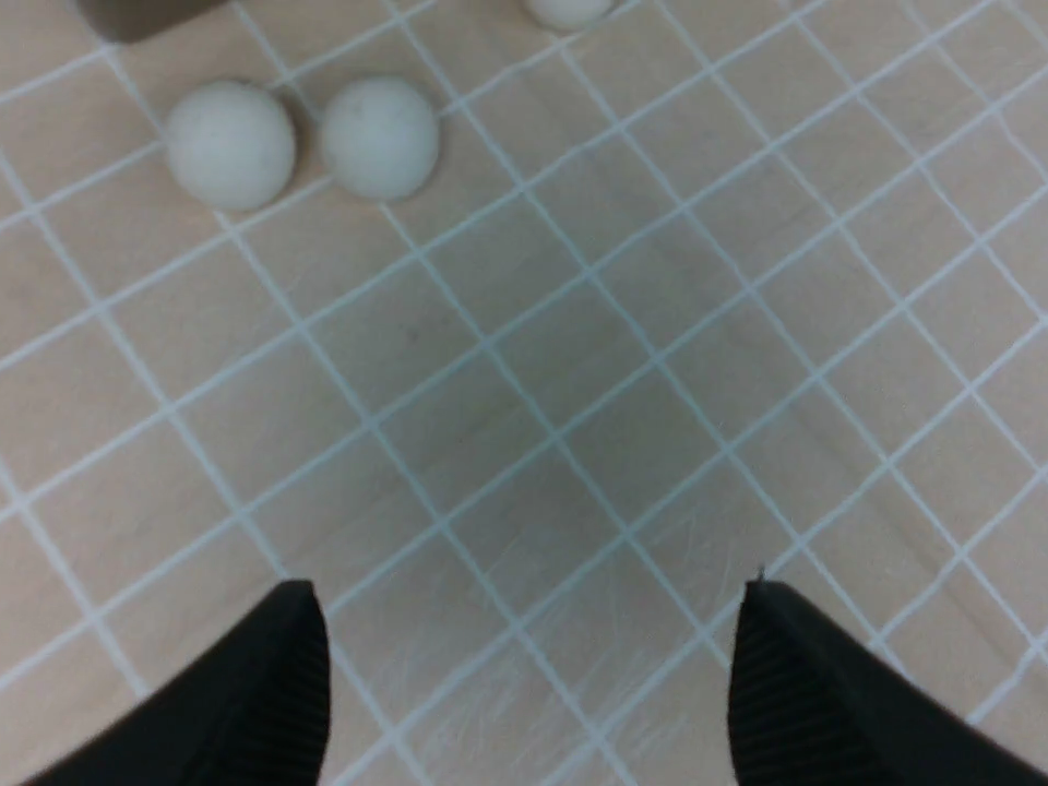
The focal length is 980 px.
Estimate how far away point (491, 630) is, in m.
0.307
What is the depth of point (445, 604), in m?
0.306
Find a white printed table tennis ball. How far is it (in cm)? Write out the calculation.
Pixel: (233, 151)
Edges: (231, 81), (231, 210)
Size in pixels = 210 - 81 = 129 px
Actual size ≈ 3.9 cm
Depth = focal length * actual size / size in pixels = 980 * 3.9 / 129 = 29.6 cm
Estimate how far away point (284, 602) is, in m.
0.108
